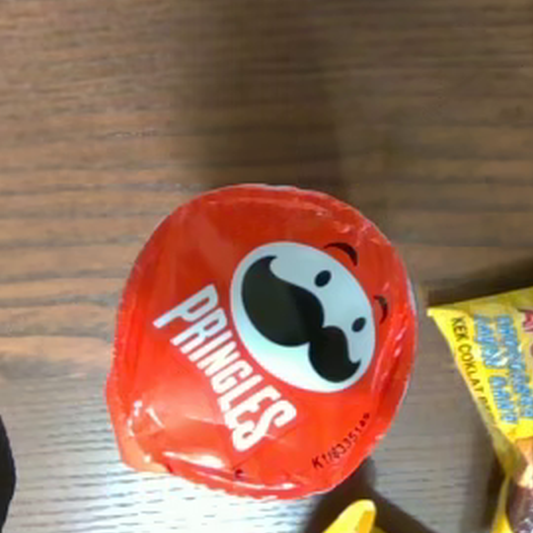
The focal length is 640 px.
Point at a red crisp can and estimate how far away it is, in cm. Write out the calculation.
Location: (263, 358)
Edge pixels: (238, 492), (293, 189)
Apparent size = √((293 - 238)² + (492 - 189)²) = 308 px
Actual size ≈ 6.6 cm
Distance = focal length × actual size / apparent size = 640 × 6.6 / 308 = 13.7 cm
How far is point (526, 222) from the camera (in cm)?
24.1
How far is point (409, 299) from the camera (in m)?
0.140
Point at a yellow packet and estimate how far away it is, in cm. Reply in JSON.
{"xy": [500, 328], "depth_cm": 22.0}
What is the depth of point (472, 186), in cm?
24.1
